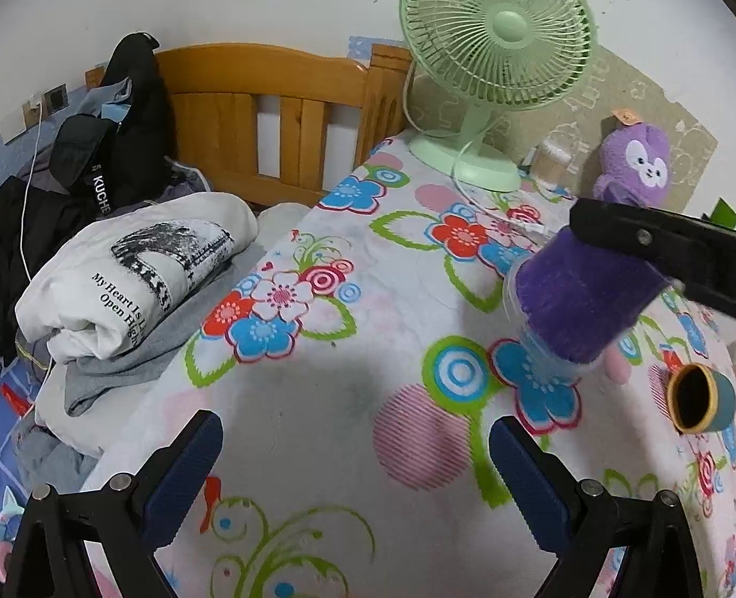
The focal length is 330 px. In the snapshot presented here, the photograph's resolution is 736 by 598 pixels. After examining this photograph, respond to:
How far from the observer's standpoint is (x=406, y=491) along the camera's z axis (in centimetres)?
14.1

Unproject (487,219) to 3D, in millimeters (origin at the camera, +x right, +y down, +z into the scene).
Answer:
(132, -88, 336)

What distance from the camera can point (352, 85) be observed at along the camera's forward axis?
0.464 metres

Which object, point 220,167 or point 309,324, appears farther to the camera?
point 220,167

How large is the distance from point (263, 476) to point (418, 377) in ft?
0.341

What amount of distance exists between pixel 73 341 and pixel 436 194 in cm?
45.0

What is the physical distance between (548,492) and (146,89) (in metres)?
0.794

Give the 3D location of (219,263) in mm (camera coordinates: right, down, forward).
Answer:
(-203, -51, 413)

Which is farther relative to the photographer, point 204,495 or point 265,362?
point 265,362

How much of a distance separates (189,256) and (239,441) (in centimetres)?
29.2

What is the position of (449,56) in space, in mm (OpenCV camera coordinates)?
(87, -253, 263)

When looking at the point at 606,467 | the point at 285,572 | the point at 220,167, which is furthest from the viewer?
the point at 220,167

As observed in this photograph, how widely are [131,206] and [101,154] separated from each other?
5.80 inches

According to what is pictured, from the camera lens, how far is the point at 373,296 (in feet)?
0.743

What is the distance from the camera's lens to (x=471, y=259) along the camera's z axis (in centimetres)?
27.8

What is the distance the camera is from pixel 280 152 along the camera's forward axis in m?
0.608

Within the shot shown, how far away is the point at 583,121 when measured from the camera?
397 millimetres

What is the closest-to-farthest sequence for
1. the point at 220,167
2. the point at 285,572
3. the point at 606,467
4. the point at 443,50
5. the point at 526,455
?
1. the point at 526,455
2. the point at 285,572
3. the point at 606,467
4. the point at 443,50
5. the point at 220,167

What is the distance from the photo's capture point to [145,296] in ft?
0.930

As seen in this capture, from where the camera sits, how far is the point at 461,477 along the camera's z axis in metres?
0.149

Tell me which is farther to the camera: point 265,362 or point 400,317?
point 400,317

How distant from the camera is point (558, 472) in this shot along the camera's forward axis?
7.0 cm

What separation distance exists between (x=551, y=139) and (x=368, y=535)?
0.585m
